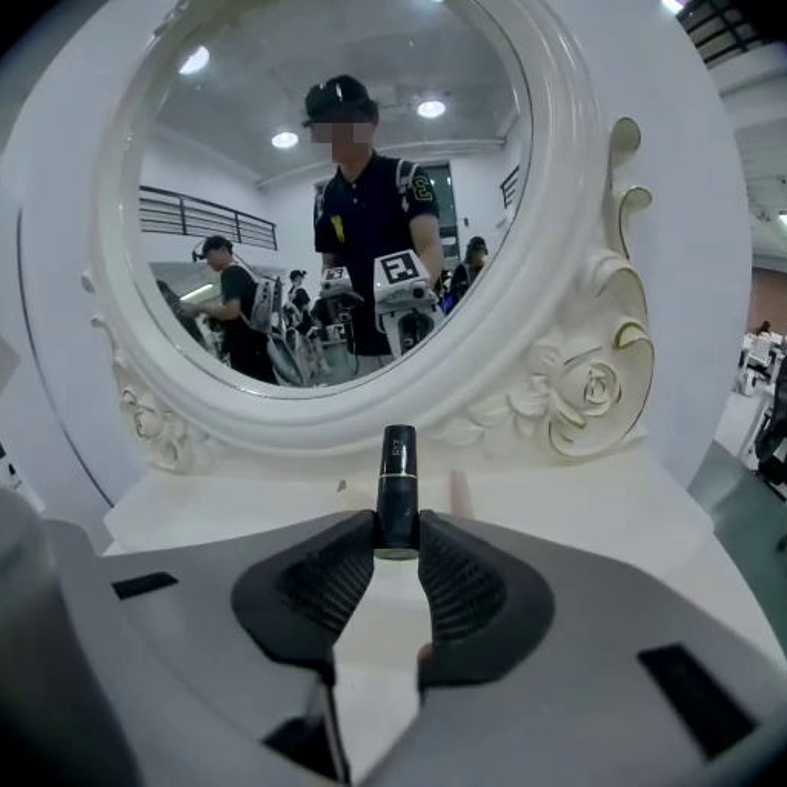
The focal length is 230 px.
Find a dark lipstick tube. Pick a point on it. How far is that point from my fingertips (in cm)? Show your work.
Where the fingertips would meet: at (385, 505), depth ~ 10.7 cm
Dark lipstick tube: at (397, 488), depth ~ 11.3 cm
Forward = object depth - fingertip depth = 11.3 - 10.7 = 0.6 cm
Right of the fingertips ~ 0.6 cm
Down from the fingertips ~ -0.6 cm
Total distance = sqrt(forward**2 + right**2 + down**2) = sqrt(0.6**2 + 0.6**2 + (-0.6)**2) = 1.0 cm
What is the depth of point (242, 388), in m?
0.227
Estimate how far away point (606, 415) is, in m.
0.183
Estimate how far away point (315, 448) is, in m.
0.207
